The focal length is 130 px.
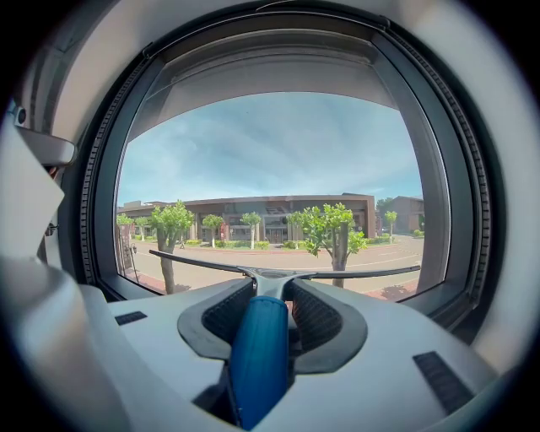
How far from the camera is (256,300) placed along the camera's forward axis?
0.273ft

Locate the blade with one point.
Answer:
[282, 273]

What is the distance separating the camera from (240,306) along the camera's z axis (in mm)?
79

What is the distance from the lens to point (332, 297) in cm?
6.3

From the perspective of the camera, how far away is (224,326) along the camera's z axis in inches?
2.42

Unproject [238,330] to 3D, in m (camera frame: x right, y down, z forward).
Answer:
(-0.024, 0.081, 0.070)

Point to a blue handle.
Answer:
[258, 355]

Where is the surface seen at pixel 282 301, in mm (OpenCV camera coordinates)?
(7, 64, 84)

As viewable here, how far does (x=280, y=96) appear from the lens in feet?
3.569

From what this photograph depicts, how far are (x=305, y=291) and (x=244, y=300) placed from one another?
0.152ft

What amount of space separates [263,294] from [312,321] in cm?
4.1

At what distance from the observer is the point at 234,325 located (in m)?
0.072

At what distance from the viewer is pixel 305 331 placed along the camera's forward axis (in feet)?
0.241

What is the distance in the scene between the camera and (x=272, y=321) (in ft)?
0.233
